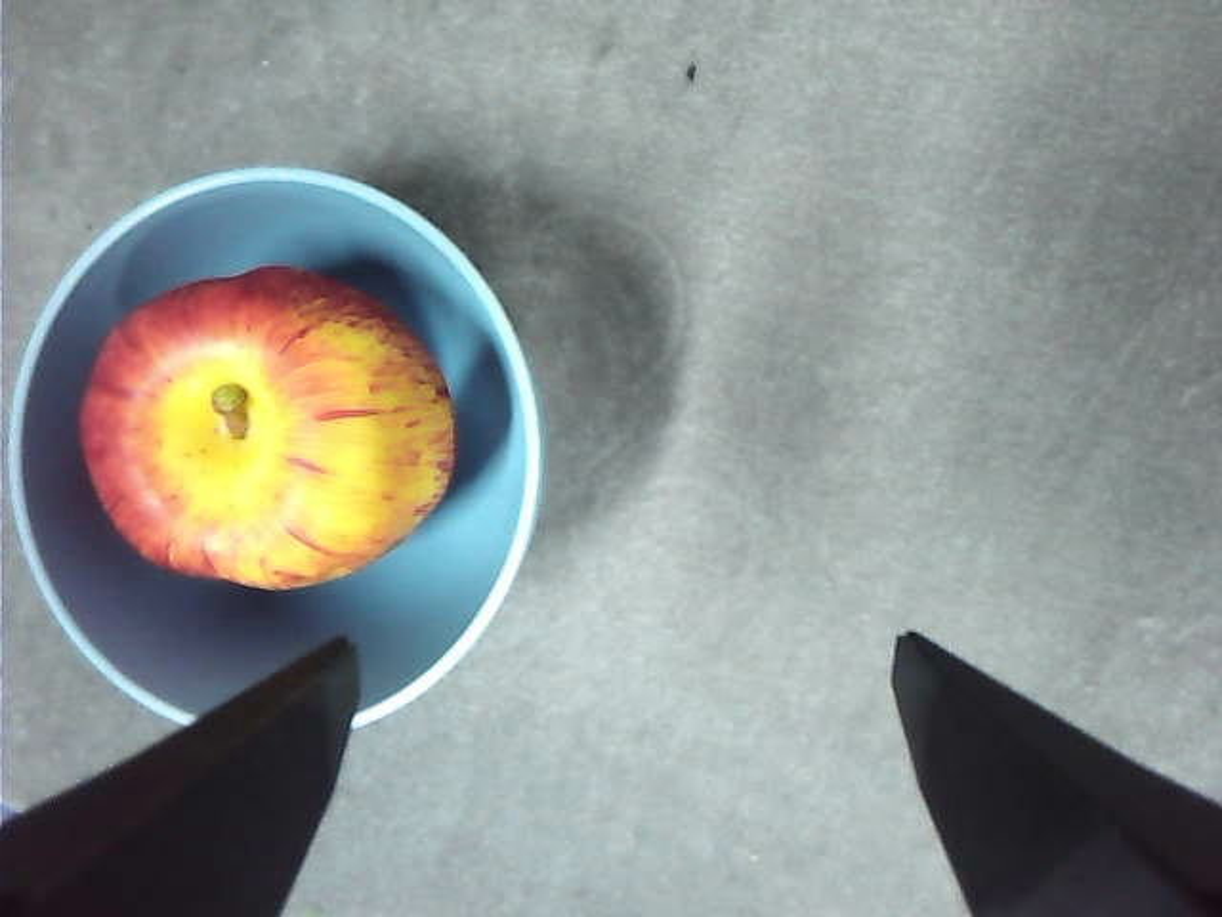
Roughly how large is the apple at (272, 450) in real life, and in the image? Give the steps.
Actual size ≈ 6.6 cm
Edge pixels: (236, 278), (301, 586)
Size in the image = √((301 − 236)² + (586 − 278)²) = 315 px
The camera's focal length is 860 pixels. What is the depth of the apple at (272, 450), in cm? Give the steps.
Depth = focal length × actual size / size in the image = 860 × 6.6 / 315 = 18.0 cm
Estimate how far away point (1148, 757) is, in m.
0.21
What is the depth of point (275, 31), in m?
0.24
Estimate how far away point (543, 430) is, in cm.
23.1
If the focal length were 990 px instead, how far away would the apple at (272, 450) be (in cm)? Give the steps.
Depth = focal length × actual size / size in the image = 990 × 6.6 / 315 = 20.7 cm
